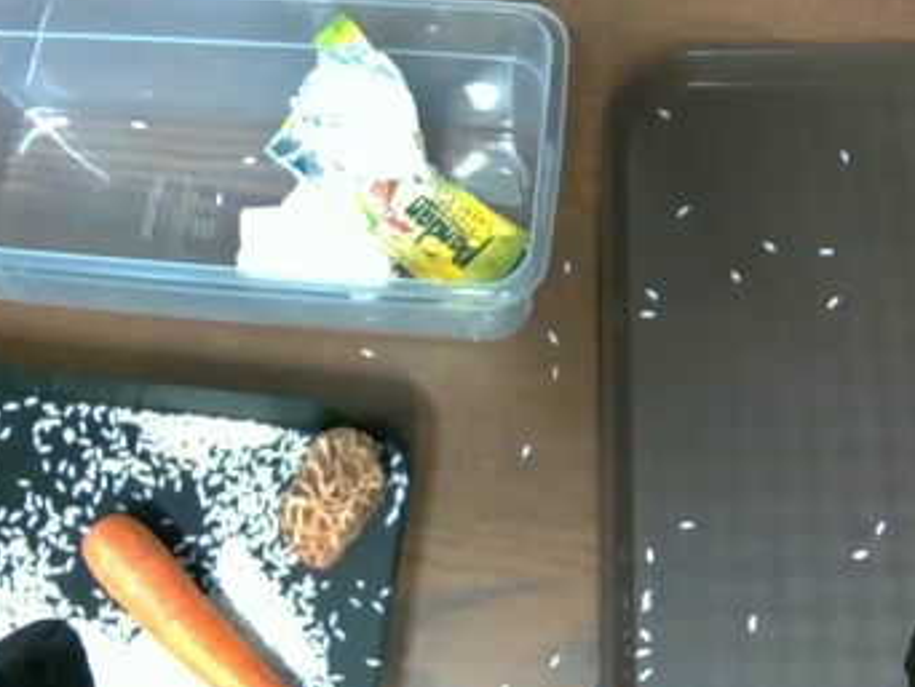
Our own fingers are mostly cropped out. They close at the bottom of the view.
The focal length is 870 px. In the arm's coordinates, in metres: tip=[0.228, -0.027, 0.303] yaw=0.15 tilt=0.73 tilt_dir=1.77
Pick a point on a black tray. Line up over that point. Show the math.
Black tray: at (902, 407)
Going straight down, the gripper lands at: (527, 612)
Gap right in the image: about 0.175 m
Gap up in the image: about 0.092 m
Image right, in the arm's axes = (cos(yaw), sin(yaw)) = (cos(0.15), sin(0.15)) = (0.989, 0.149)
Image up, in the arm's axes = (-sin(yaw), cos(yaw)) = (-0.149, 0.989)
Move = gap right * image right + gap up * image up = 0.175 * (0.989, 0.149) + 0.092 * (-0.149, 0.989) = (0.159, 0.117) m
Goal = tip + move = (0.228, -0.027) + (0.159, 0.117) = (0.387, 0.090) m
Distance to move = sqrt(0.159^2 + 0.117^2) = 0.197 m
Already lined up (within 0.02 m)? 0.197 >= 0.02, so no
